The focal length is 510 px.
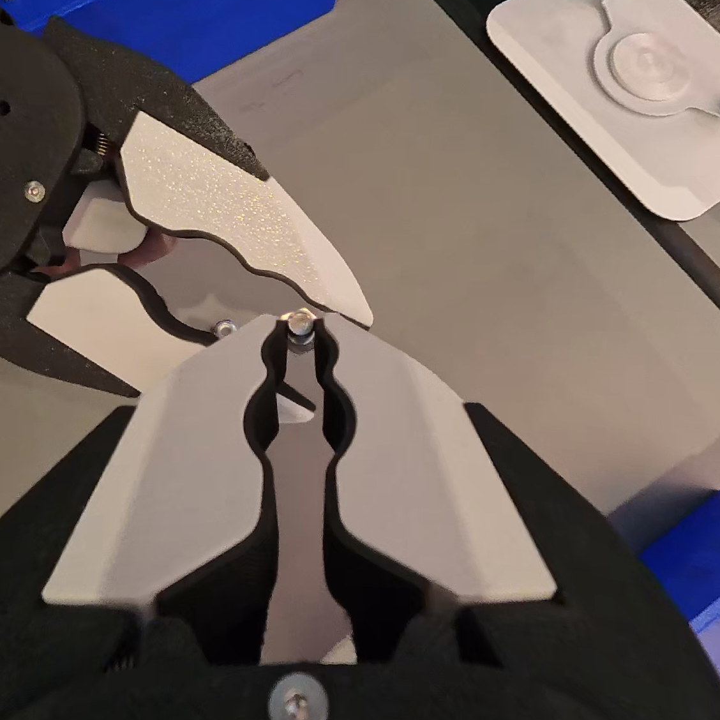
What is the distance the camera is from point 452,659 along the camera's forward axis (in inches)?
2.35

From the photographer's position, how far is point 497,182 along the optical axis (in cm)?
38.3

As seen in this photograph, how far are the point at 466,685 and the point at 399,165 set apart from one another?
1.198ft

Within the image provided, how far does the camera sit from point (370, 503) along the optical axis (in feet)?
0.26

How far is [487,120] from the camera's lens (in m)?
0.40

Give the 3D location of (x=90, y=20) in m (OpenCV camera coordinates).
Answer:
(-0.147, -0.185, 0.261)

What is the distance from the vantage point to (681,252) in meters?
0.39

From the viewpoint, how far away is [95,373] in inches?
5.86

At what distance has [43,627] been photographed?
0.190ft

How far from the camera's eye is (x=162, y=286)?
0.32m

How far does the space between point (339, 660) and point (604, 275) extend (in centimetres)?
30.1

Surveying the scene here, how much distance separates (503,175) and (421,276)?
105mm

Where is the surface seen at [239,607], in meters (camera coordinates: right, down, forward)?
(-0.018, 0.035, 0.073)

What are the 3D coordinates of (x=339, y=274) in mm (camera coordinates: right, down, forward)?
(-7, -27, 160)

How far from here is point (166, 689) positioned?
0.165 feet
